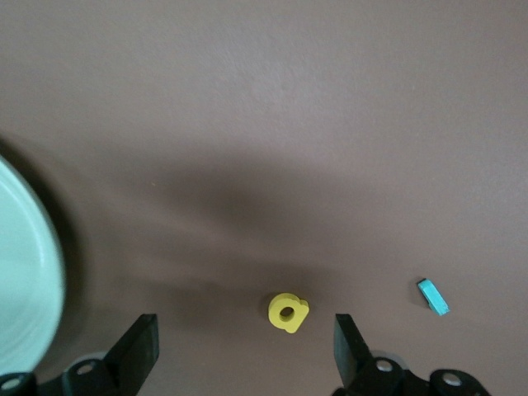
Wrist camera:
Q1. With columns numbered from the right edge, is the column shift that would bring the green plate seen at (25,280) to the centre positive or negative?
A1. negative

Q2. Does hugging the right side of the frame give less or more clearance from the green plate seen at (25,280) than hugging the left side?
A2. more

